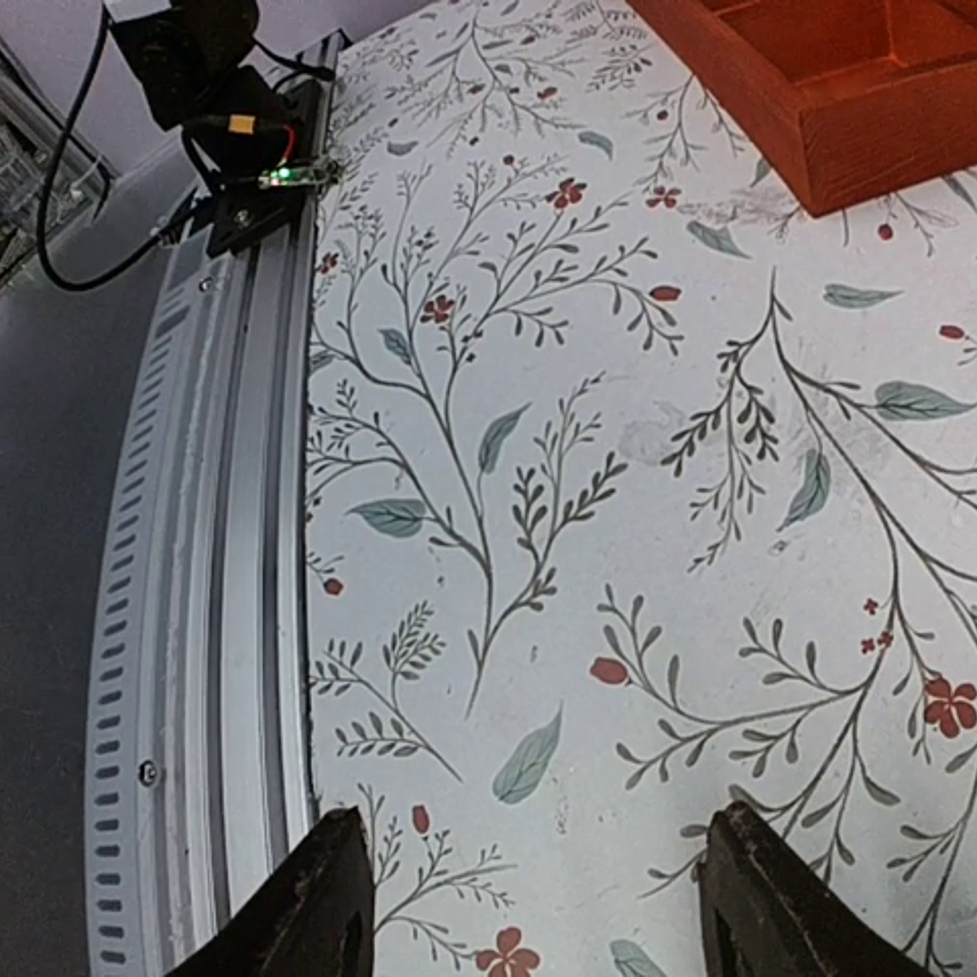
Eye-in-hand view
Q1. What advance is still needed to bring the fingertips level with the wooden tray at (866, 100)? Roughly is fine.
A1. roughly 0.16 metres

Q2. Where is the wooden tray at (866, 100) left-right relative to the gripper fingers, and how far? Roughly is fine.
A2. right 0.11 metres

Q3. Gripper vs the wooden tray at (866, 100) in the camera picture: move up or move down to point straight at it?
A3. up

